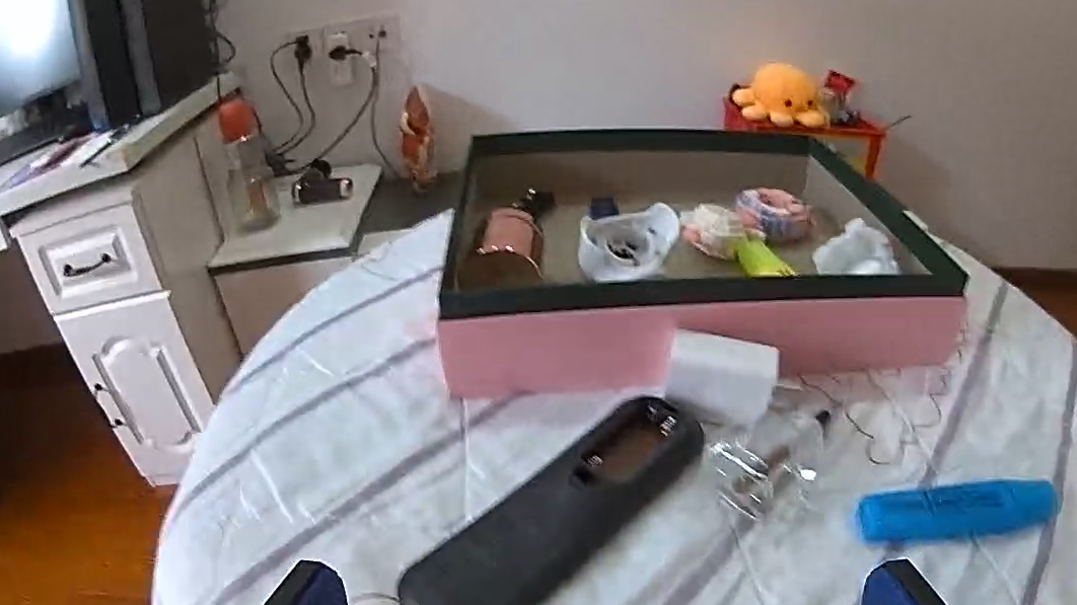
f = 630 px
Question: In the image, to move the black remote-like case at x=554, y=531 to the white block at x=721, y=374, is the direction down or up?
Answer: up

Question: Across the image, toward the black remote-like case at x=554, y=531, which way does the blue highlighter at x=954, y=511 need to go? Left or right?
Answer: left

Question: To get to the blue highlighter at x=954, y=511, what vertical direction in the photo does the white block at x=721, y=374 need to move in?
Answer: down

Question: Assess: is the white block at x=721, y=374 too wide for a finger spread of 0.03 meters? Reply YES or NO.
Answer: YES

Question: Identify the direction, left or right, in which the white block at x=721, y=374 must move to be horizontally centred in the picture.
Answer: left

